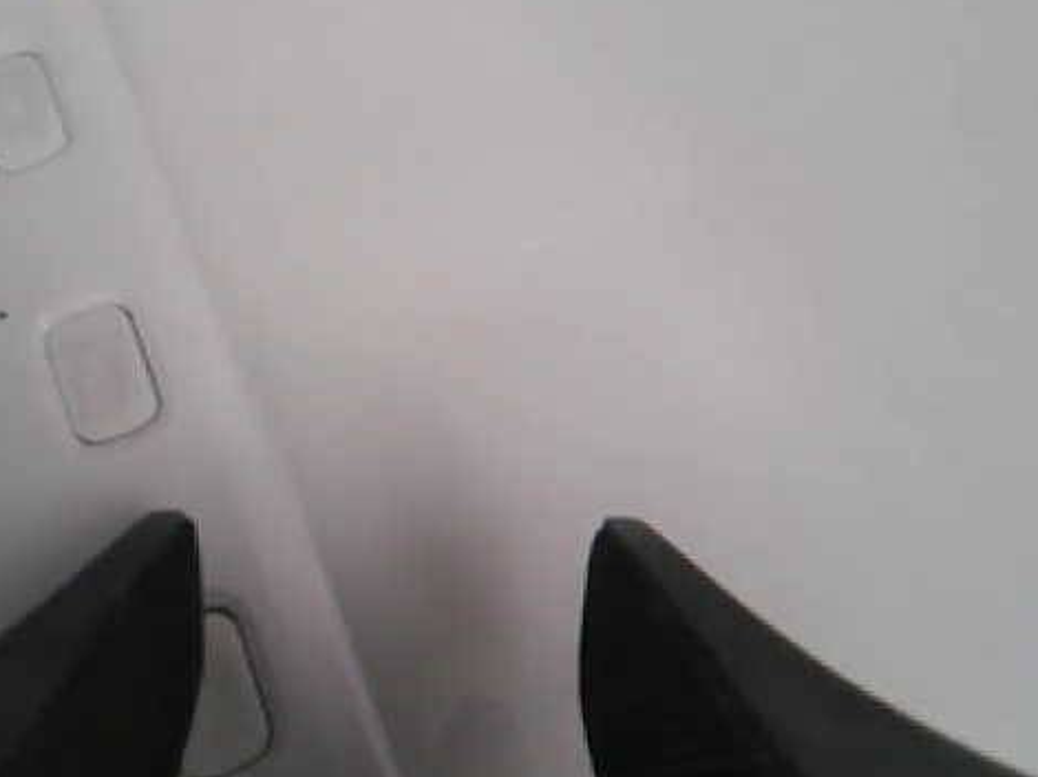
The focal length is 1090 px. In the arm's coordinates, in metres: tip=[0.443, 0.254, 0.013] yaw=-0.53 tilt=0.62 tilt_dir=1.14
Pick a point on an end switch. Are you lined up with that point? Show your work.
End switch: at (230, 694)
Spot straight below the gripper: (398, 650)
Offset right in the image ≈ -0.020 m
Offset up in the image ≈ -0.006 m
Image right, in the arm's axes = (cos(yaw), sin(yaw)) = (cos(-0.53), sin(-0.53)) = (0.863, -0.506)
Image up, in the arm's axes = (-sin(yaw), cos(yaw)) = (0.506, 0.863)
Move = offset right × image right + offset up × image up = -0.020 × (0.863, -0.506) + (-0.006) × (0.506, 0.863) = (-0.020, 0.005) m
Target = tip + move = (0.443, 0.254) + (-0.020, 0.005) = (0.423, 0.259) m
Distance to move = √((-0.020)² + 0.005²) = 0.021 m
Lined up (within 0.02 m)? 0.021 ≥ 0.02, so no
